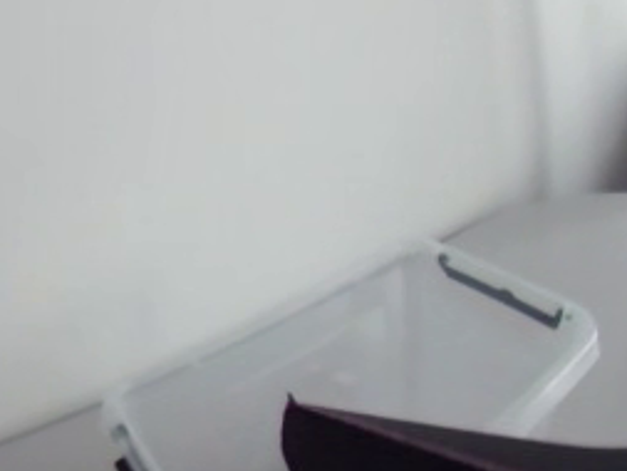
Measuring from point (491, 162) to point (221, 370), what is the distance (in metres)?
0.659

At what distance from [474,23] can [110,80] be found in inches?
21.59

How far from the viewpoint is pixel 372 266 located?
433 mm

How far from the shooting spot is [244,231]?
634 millimetres

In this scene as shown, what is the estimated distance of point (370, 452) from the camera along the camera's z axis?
81 mm

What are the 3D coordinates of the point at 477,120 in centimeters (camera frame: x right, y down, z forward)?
(26.0, -17.1, 82.8)

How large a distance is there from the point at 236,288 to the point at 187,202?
0.416ft

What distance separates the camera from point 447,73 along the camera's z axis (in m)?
0.765

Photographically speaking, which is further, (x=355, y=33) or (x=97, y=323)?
(x=355, y=33)

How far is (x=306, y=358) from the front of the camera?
0.407 meters

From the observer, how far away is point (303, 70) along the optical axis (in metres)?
0.623

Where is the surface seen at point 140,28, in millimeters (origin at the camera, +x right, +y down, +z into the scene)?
(-155, -202, 498)

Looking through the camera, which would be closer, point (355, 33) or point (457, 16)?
point (355, 33)

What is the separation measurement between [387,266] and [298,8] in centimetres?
32.1

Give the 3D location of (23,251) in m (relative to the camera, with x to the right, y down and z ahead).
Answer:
(-0.277, 0.014, 0.488)

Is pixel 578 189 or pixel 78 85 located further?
pixel 578 189

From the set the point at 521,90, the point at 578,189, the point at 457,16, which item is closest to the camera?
the point at 457,16

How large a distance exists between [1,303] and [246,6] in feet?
1.317

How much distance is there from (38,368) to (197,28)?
1.295ft

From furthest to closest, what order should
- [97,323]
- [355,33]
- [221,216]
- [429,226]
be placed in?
[429,226], [355,33], [221,216], [97,323]

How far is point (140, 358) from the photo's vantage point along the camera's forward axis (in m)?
0.600

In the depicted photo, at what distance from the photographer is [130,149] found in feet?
1.728

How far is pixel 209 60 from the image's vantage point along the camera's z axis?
0.552m
